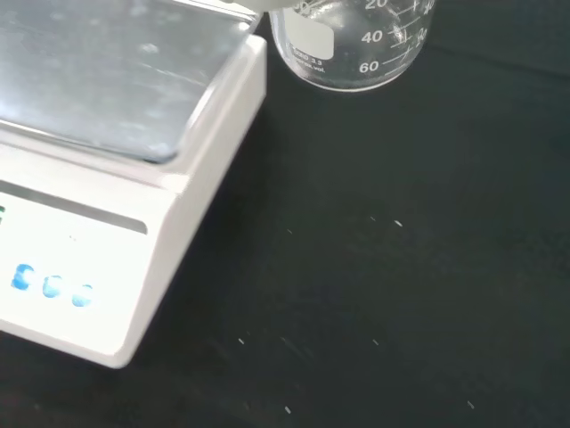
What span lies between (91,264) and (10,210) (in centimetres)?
5.4

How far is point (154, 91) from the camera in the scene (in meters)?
0.317

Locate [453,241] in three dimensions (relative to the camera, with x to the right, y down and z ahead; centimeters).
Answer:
(11.0, 1.7, 36.0)

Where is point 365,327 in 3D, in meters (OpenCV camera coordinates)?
(0.046, 0.066, 0.318)

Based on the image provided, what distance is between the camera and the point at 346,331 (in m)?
0.316

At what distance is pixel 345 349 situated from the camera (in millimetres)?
310

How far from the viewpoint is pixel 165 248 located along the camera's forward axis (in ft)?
0.963

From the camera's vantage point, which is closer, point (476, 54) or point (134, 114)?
point (134, 114)

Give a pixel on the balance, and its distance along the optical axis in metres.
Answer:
(107,89), 0.315 metres

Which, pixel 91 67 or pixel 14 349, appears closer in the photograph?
pixel 14 349

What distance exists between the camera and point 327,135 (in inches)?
16.04

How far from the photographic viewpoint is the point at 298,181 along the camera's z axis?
1.246 feet

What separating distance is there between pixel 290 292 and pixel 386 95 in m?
0.197

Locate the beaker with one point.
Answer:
[352,44]

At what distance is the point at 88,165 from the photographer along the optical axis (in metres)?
0.300

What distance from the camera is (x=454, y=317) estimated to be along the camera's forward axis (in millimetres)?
327

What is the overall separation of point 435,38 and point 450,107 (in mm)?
88

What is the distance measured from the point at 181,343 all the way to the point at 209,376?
25 mm

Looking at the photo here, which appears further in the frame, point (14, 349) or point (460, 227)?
point (460, 227)
